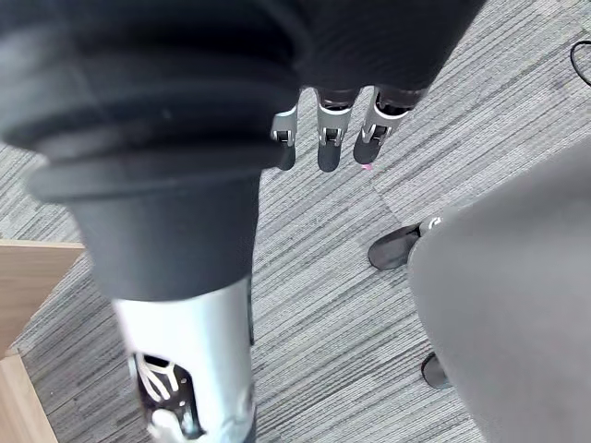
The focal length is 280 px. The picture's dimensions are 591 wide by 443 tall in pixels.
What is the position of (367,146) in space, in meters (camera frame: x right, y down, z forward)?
(0.056, -0.060, 0.192)

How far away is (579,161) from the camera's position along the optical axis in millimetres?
98

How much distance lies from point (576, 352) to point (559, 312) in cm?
1.4

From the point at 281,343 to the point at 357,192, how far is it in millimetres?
381

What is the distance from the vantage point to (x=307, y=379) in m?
0.613

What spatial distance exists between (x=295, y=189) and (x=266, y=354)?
0.387 meters

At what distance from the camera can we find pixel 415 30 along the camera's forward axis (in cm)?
5.4

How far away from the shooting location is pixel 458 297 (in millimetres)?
134

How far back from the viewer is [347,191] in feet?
1.964

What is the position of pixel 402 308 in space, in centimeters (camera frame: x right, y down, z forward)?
(23.4, 15.7, 56.7)

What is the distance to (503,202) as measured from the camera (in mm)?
122

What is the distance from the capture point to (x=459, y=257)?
0.135 m

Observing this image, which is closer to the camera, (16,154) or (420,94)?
(420,94)

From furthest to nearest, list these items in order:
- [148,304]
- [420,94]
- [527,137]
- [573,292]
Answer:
1. [527,137]
2. [420,94]
3. [573,292]
4. [148,304]

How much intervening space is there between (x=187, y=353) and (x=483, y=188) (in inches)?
24.90

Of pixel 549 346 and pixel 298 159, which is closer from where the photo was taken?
pixel 549 346

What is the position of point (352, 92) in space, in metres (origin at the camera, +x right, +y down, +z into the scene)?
(0.025, -0.055, 0.109)

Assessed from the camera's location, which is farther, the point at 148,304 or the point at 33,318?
the point at 33,318

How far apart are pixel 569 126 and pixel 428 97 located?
25.5 centimetres

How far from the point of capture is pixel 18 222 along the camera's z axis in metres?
0.845

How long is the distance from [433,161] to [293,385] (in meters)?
0.565

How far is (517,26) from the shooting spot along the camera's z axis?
51.4cm

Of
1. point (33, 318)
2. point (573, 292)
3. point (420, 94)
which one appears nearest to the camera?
point (573, 292)
